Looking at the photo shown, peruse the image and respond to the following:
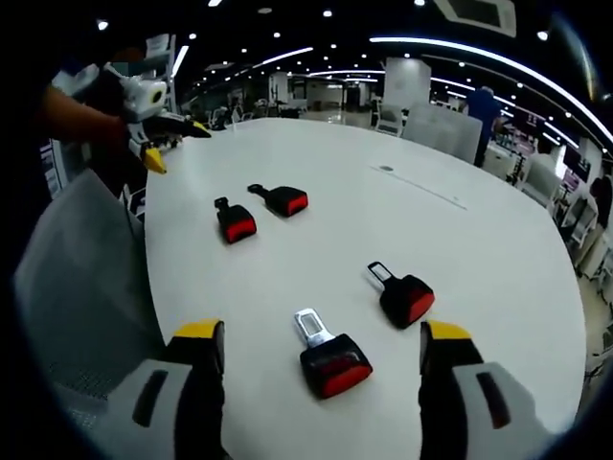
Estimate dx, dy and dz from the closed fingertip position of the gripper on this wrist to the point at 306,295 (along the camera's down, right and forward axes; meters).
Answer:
(0.004, -0.012, 0.089)

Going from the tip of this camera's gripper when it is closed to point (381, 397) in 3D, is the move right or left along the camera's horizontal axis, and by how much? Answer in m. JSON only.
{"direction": "right", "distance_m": 0.053}

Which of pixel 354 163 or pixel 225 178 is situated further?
pixel 354 163

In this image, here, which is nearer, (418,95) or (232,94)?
(418,95)

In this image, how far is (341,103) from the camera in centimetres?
534.4

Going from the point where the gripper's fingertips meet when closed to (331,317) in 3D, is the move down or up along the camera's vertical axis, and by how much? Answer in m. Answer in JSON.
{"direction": "down", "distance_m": 0.021}

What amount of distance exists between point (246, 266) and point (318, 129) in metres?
1.00

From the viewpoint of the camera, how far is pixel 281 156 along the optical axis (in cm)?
60.3

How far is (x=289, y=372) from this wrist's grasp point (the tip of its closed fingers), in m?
0.07

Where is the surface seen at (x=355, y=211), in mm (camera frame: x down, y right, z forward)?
(-42, 72, 347)

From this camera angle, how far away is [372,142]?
808 mm

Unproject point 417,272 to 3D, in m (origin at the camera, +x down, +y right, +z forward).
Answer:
(0.048, 0.133, 0.237)

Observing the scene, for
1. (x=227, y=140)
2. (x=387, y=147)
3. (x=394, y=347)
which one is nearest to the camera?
(x=394, y=347)

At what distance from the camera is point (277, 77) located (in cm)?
486.6

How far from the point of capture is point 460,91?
11.903 ft

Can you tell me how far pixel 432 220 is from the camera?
33.0cm

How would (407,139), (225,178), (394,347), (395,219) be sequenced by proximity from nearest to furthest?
(394,347)
(395,219)
(225,178)
(407,139)

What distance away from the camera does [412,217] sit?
338mm

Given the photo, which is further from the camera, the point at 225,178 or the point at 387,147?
the point at 387,147

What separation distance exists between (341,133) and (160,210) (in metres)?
0.89

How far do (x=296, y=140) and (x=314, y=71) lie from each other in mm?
6320

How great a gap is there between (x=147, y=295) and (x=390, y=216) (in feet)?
1.35

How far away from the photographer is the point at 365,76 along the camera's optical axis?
4617 mm

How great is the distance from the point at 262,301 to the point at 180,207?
31.5 centimetres

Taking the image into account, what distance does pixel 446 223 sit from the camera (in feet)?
1.07

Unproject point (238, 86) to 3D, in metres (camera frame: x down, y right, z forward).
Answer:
(-4.653, -2.359, 4.749)

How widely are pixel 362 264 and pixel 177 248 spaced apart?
279 millimetres
